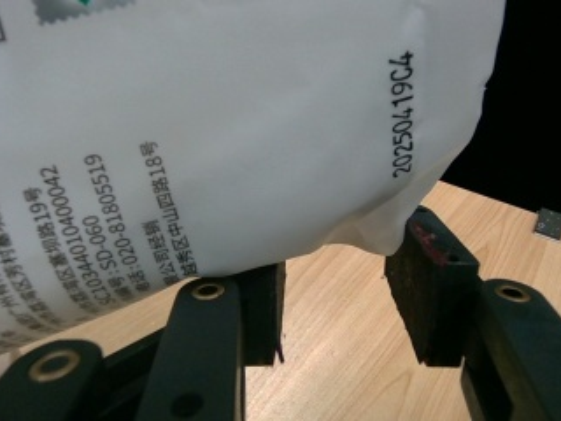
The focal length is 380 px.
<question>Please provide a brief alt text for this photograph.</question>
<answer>Printed white package above gripper jaws</answer>
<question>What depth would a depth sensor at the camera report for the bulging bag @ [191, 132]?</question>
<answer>6.0 centimeters.</answer>
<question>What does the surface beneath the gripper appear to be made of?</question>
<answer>Light wood or wood-effect laminate</answer>
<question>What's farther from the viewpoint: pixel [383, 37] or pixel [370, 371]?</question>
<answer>Pixel [370, 371].</answer>
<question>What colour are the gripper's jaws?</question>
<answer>The gripper's jaws are black.</answer>
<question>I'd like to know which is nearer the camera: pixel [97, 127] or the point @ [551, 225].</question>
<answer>Pixel [97, 127].</answer>
